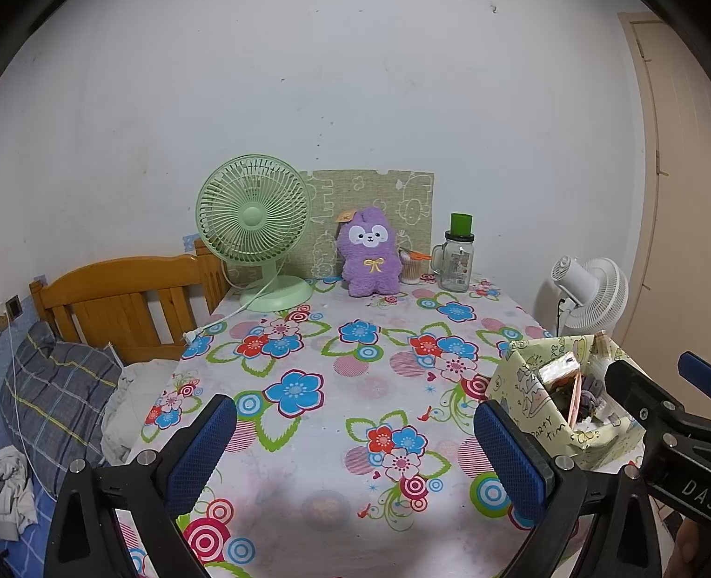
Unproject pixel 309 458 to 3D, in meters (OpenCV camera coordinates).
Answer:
(-0.050, 0.181, 0.267)

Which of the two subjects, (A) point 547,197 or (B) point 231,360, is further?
(A) point 547,197

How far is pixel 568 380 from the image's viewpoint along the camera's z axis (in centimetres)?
24.8

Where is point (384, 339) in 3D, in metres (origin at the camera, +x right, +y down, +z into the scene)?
(0.049, 0.087, 0.484)

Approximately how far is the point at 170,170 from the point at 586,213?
1330 mm

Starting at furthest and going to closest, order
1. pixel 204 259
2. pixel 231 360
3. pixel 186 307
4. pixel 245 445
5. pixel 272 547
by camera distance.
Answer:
pixel 186 307, pixel 204 259, pixel 231 360, pixel 245 445, pixel 272 547

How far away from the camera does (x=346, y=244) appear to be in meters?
0.66

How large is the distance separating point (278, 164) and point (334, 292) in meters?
0.33

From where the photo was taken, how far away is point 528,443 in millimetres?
71

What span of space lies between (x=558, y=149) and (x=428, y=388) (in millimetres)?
870

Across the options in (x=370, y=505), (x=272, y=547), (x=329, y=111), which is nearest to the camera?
(x=272, y=547)

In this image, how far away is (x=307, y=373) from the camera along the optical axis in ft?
1.33

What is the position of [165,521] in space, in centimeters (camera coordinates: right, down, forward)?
(-4.4, 5.1, 3.7)

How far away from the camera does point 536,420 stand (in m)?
0.21

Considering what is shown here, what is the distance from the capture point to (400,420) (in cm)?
31.7

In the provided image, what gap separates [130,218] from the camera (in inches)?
24.72

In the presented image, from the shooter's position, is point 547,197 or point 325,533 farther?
point 547,197

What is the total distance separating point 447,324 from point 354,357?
20.4 centimetres

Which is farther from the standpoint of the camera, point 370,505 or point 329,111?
point 329,111

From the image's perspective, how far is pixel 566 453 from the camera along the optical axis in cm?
16.0

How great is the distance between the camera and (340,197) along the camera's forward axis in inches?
27.71

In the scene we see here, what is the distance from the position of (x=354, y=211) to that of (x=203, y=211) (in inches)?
14.37

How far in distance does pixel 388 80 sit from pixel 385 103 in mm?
69
